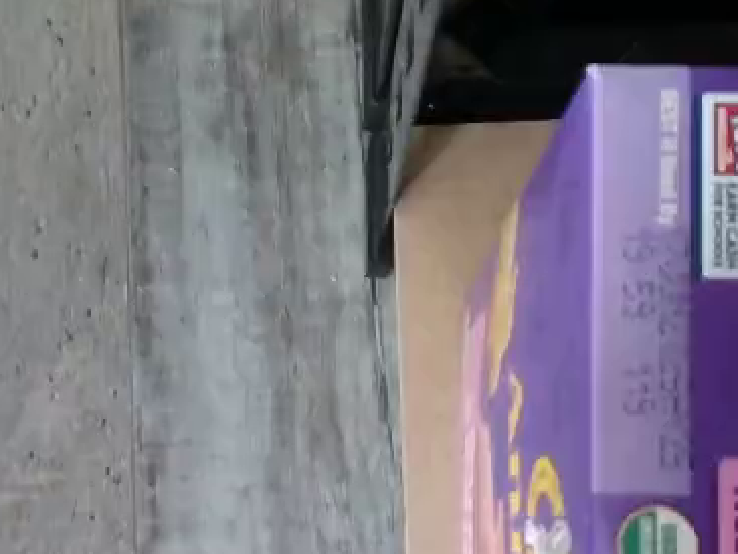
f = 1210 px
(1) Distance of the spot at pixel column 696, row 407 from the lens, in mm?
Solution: 156 mm
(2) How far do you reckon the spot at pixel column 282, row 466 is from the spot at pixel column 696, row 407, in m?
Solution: 0.280 m
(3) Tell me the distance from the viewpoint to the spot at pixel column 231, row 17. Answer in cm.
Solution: 45.5 cm
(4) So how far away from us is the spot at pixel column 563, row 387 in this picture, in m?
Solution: 0.175 m
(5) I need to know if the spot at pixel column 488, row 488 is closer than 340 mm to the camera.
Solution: yes
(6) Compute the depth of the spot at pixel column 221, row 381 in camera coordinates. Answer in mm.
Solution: 427 mm
